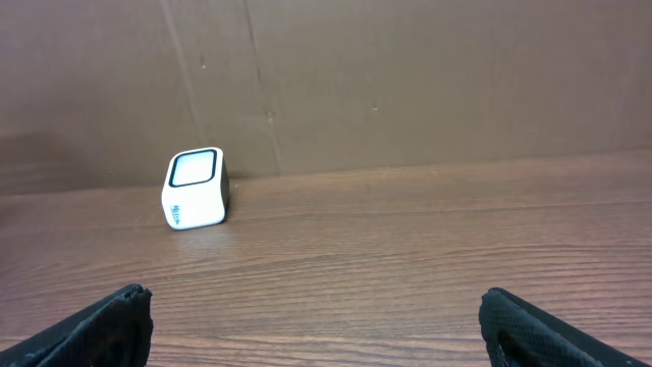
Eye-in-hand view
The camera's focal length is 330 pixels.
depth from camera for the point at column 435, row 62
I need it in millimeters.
~536 millimeters
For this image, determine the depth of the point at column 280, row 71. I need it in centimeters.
~57.1 centimeters
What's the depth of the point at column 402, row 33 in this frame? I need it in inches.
~20.6 inches
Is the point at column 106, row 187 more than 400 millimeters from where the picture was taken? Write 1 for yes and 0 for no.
1
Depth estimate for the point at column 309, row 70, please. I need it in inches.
~22.2 inches
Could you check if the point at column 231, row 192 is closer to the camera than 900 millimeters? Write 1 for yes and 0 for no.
1
